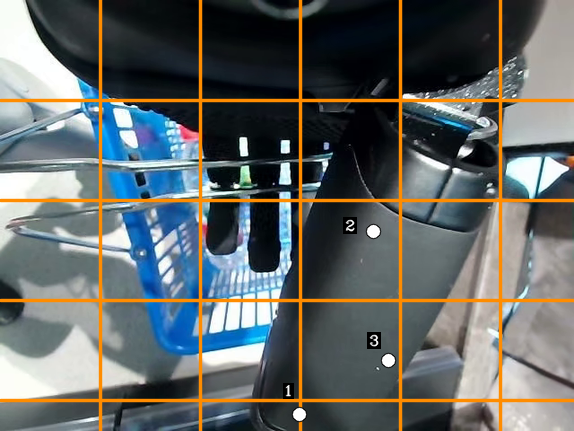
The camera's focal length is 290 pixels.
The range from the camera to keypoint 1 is 9 centimeters.
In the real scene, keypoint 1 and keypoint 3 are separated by 4 centimeters, point to point.
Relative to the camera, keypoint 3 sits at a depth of 8 centimeters.
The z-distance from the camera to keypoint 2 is 7 centimeters.
